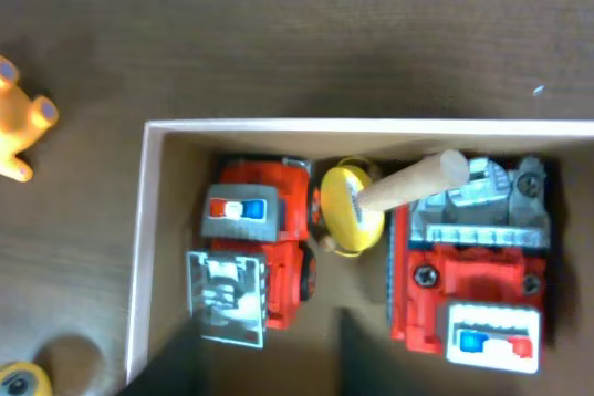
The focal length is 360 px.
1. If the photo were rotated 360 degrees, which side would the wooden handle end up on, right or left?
right
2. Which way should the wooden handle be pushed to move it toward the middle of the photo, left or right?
left
